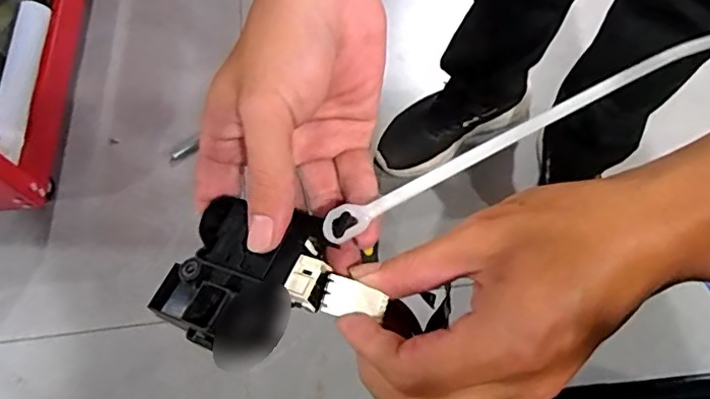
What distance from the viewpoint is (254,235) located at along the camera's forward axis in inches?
9.16

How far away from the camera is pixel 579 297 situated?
182 mm

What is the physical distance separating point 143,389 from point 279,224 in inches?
22.44

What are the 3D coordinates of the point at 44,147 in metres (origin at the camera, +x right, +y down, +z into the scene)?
(-0.411, -0.069, 0.765)

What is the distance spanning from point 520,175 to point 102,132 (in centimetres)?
62.4

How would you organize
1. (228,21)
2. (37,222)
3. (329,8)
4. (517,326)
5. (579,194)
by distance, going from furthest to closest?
(228,21) > (37,222) > (329,8) > (579,194) > (517,326)

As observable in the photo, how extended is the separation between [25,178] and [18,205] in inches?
1.46

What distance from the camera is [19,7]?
0.804m

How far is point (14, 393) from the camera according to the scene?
70.2cm

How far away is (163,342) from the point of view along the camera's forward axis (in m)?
0.730

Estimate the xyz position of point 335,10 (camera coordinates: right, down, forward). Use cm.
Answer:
(-0.8, -7.6, 22.8)

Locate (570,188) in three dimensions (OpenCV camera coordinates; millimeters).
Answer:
(78, -4, 202)

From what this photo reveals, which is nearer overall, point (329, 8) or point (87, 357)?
point (329, 8)

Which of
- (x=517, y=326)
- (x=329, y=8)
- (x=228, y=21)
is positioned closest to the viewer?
(x=517, y=326)

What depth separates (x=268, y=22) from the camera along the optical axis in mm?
218

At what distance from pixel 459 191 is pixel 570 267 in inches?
24.68

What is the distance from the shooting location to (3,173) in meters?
0.717

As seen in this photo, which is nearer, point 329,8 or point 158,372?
point 329,8

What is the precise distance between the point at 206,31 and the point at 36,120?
307mm

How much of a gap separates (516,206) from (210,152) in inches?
5.28

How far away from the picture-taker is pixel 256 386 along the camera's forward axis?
2.323 feet

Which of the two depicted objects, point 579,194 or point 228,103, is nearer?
point 579,194

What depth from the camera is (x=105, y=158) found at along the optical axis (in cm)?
84.8
